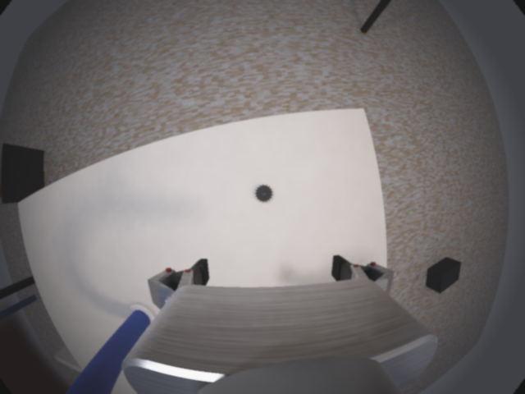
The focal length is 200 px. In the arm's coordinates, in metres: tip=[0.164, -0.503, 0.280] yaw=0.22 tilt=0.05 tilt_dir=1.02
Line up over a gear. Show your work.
Gear: pixel (263, 190)
Going straight down, the gripper lands at: (258, 219)
Offset right in the picture ≈ 0.012 m
Offset up in the picture ≈ 0.066 m
Picture right, in the arm's axes = (cos(yaw), sin(yaw)) = (cos(0.22), sin(0.22)) = (0.976, 0.218)
Picture up, in the arm's axes = (-sin(yaw), cos(yaw)) = (-0.218, 0.976)
Move = offset right · picture right + offset up · picture up = 0.012 · (0.976, 0.218) + 0.066 · (-0.218, 0.976) = (-0.003, 0.067) m
Goal = tip + move = (0.164, -0.503) + (-0.003, 0.067) = (0.161, -0.436) m
Length of the move = √((-0.003)² + 0.067²) = 0.067 m
Lined up before the move (within 0.02 m)? 0.067 ≥ 0.02, so no
